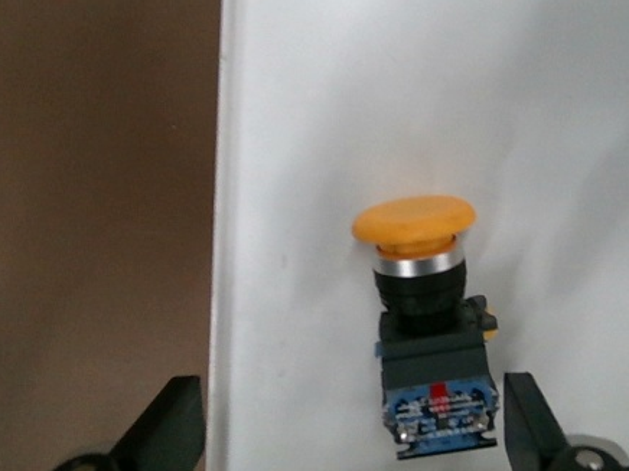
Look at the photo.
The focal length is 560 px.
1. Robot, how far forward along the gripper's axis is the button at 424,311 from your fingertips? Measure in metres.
0.026 metres
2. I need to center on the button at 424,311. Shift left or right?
Right
